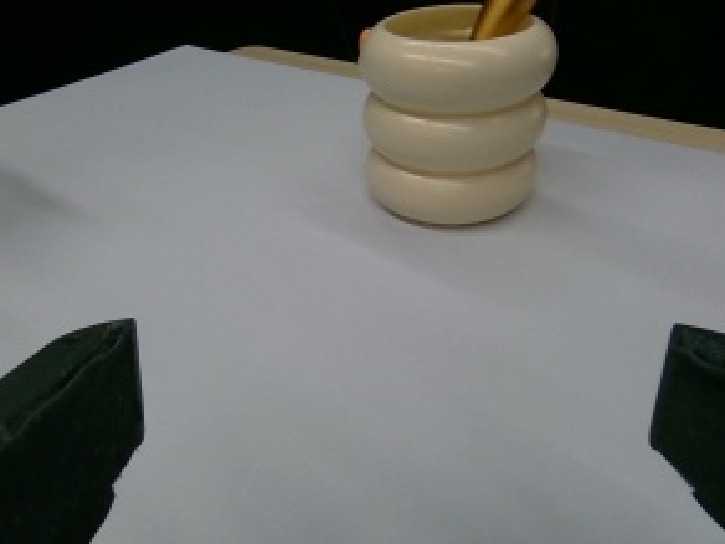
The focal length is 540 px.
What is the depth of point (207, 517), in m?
0.183
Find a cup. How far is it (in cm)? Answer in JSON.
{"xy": [453, 105], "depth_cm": 25.9}
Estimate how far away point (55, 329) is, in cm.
26.4
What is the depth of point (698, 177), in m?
0.322
